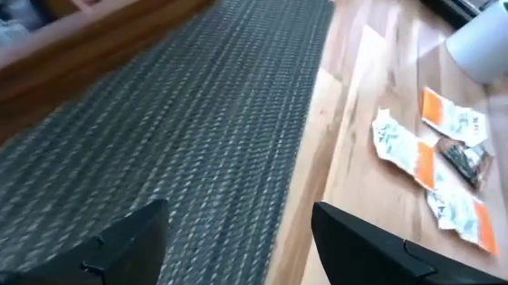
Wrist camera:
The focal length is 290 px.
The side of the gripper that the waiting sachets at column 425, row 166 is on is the right.
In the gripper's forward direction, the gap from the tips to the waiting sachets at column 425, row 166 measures 175 millimeters.
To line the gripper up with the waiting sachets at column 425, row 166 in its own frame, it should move 192 millimeters right and 44 millimeters down.
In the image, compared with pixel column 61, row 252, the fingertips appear higher.
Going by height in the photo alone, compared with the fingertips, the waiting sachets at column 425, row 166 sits higher.
